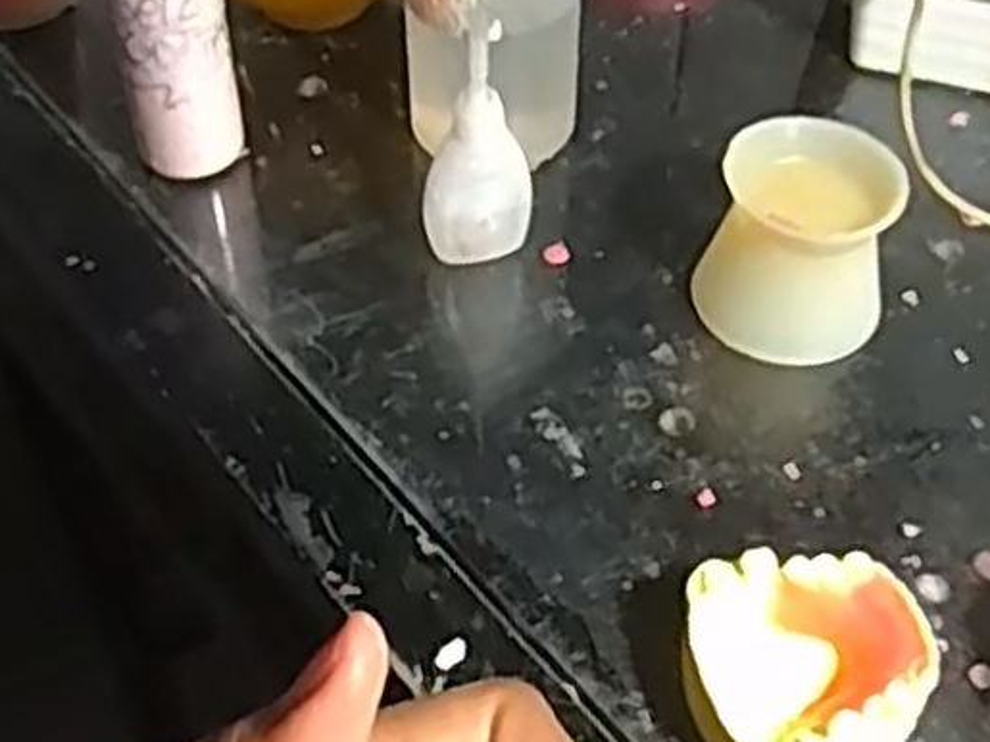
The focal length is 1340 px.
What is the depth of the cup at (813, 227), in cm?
43.6
